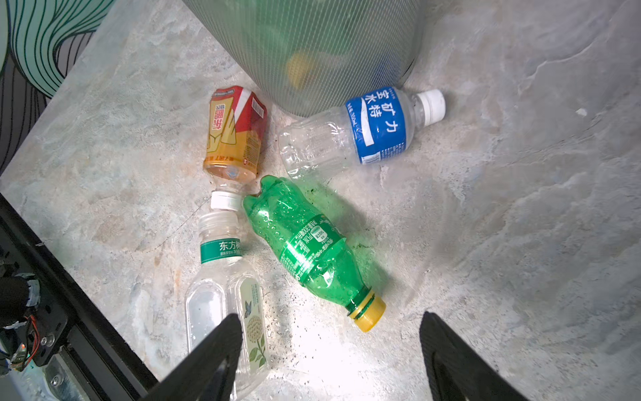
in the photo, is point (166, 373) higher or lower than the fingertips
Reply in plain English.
In the photo, point (166, 373) appears lower than the fingertips.
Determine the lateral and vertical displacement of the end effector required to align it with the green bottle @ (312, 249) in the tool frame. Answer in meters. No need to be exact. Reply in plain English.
In the gripper frame, pointing the fingers straight at the green bottle @ (312, 249) calls for a shift of 0.01 meters to the left and 0.04 meters down.
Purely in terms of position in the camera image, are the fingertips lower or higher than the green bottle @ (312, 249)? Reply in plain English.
The fingertips are lower in the camera image.
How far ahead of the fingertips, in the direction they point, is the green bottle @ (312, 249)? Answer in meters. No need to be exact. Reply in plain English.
Along the tool axis, the green bottle @ (312, 249) sits beyond the tool tip by 0.09 meters.
